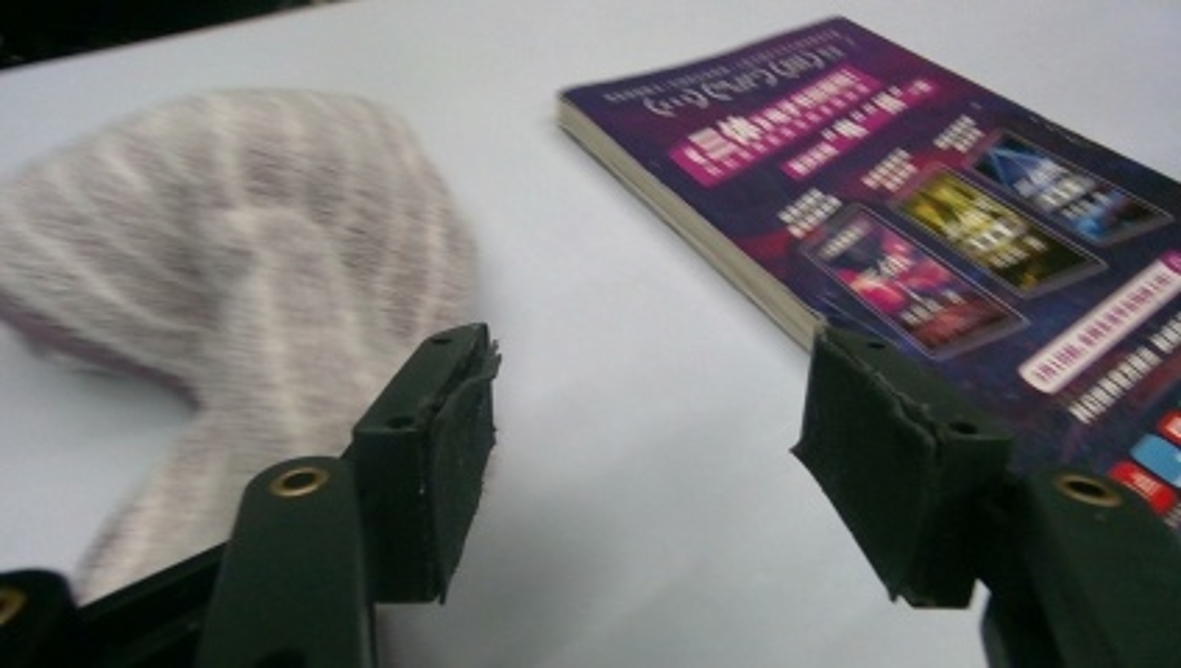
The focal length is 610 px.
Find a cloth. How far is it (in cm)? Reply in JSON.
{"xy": [238, 263], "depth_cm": 14.0}
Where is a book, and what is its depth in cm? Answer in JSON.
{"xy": [920, 210], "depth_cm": 23.1}
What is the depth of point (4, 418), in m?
0.177
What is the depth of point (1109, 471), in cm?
16.3
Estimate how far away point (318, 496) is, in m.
0.064
